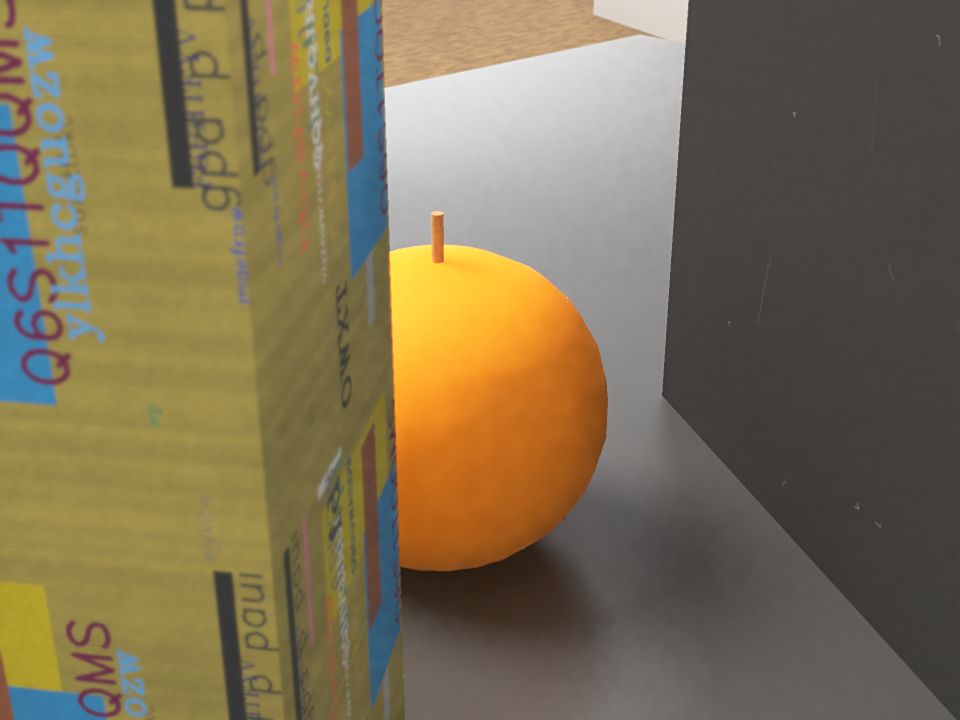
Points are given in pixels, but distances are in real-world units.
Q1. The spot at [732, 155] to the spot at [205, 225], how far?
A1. approx 19.8 cm

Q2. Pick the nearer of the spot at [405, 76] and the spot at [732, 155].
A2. I'd say the spot at [732, 155].

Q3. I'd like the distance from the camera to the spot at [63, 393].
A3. Maybe 12.9 cm.

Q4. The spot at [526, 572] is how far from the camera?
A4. It's about 27.8 cm away.

